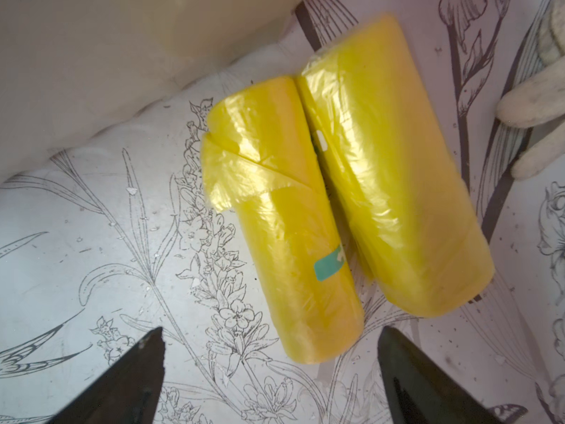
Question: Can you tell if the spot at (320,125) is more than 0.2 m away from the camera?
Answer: no

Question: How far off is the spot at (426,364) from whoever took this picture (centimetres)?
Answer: 7.6 cm

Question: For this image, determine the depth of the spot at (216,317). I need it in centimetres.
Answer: 16.5 cm

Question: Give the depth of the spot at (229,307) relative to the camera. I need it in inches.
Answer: 6.5 in

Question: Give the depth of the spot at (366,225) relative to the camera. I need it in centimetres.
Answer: 12.1 cm

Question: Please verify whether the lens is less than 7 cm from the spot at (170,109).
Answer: no

